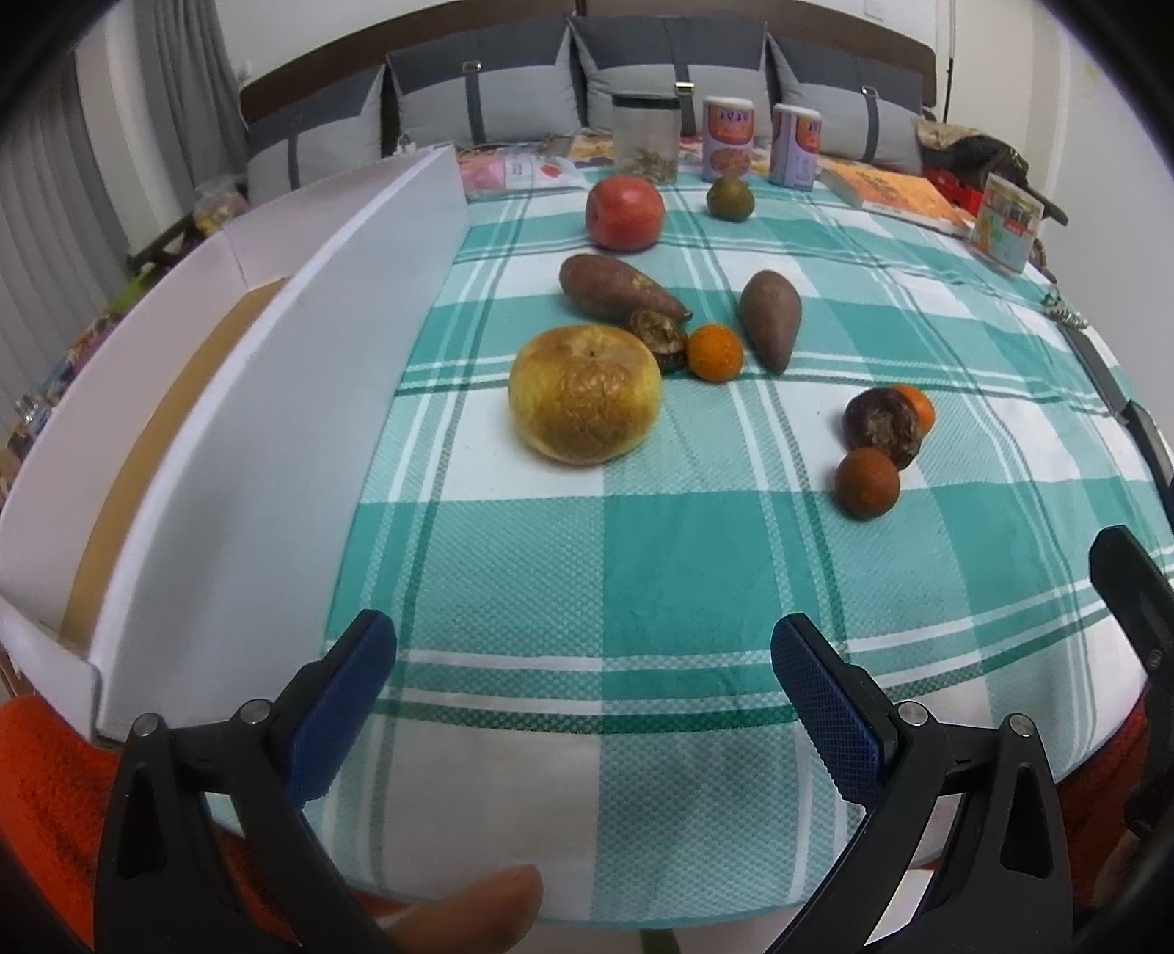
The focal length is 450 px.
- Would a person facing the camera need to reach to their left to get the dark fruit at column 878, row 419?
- Yes.
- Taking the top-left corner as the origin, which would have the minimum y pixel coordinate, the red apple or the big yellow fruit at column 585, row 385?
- The red apple.
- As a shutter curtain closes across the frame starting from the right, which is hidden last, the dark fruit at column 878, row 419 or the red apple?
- The red apple.
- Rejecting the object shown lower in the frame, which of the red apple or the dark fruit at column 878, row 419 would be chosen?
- The red apple.
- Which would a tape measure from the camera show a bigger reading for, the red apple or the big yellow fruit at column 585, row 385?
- The red apple.
